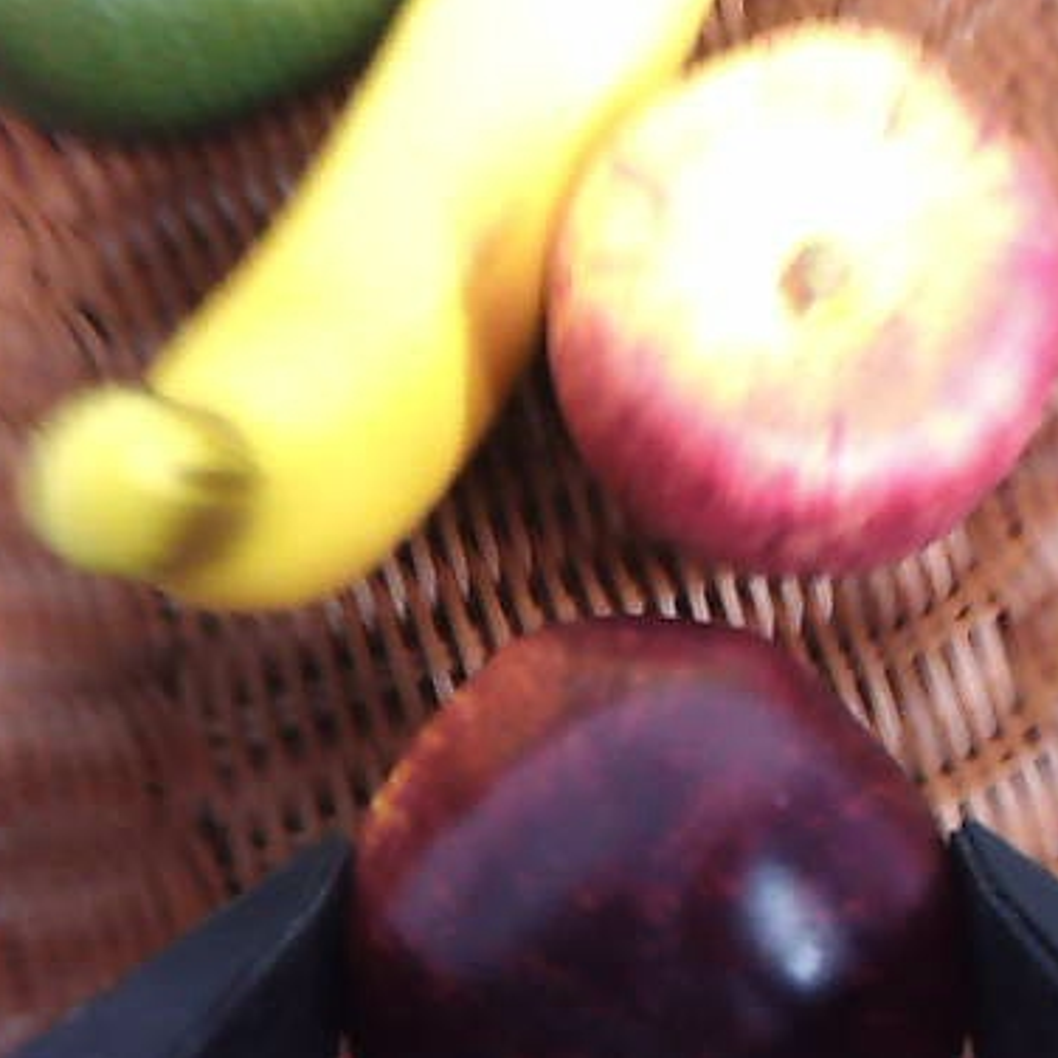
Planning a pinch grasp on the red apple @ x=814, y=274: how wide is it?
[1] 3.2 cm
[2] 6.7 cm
2
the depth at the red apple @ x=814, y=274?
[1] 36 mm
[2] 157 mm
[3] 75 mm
2
